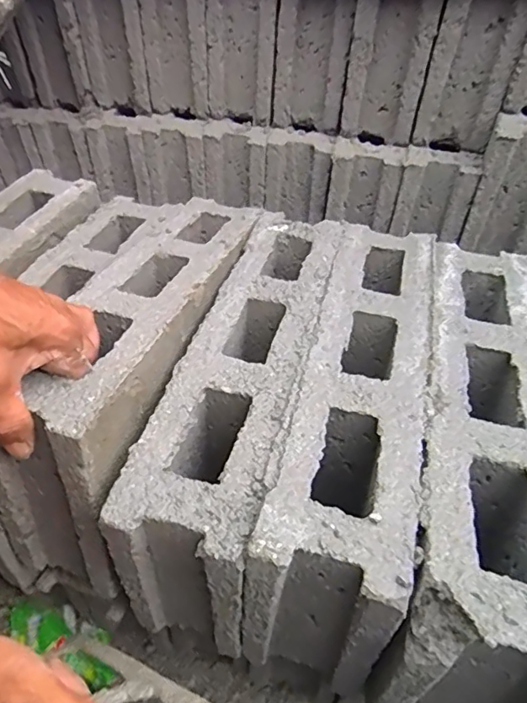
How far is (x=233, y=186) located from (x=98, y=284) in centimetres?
43.7

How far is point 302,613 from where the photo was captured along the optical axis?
1.245 ft

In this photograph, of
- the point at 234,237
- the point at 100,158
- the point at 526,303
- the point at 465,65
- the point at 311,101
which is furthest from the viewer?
the point at 100,158

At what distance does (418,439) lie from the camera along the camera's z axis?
0.375m

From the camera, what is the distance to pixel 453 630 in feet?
0.993

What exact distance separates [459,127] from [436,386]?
461mm

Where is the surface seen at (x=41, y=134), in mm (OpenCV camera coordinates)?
(-364, -356, 830)

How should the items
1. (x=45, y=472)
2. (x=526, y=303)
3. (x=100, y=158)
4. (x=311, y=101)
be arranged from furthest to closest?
(x=100, y=158), (x=311, y=101), (x=526, y=303), (x=45, y=472)

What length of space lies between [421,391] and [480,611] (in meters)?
0.158

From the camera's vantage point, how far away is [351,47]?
2.197ft

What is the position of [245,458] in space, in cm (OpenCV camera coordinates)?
(-1.3, 7.4, 36.1)

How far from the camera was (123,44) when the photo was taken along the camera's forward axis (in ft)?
2.453

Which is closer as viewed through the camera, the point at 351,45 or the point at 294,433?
the point at 294,433

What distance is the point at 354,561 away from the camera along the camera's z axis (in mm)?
310

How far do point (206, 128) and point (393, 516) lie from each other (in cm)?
65.1

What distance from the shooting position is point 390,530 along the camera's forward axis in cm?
32.4

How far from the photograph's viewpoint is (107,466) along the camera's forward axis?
357mm

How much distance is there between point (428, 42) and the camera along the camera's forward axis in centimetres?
63.9

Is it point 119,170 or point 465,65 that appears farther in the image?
point 119,170

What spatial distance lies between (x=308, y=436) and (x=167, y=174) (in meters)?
0.609

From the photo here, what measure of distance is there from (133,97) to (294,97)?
256 millimetres

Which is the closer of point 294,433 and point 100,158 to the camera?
point 294,433

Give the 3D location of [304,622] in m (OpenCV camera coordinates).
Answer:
(0.029, 0.197, 0.388)
